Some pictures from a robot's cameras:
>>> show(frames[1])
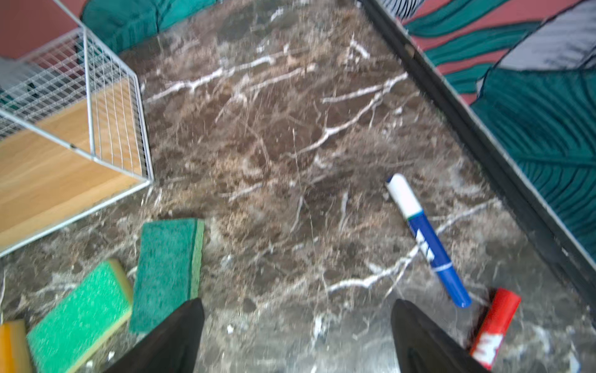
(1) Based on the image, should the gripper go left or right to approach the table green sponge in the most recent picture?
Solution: Left
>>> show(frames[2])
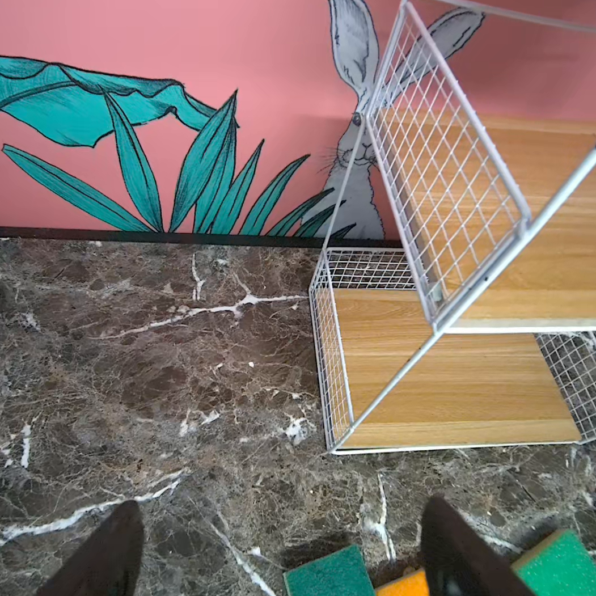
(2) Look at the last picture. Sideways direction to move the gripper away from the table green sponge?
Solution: Left
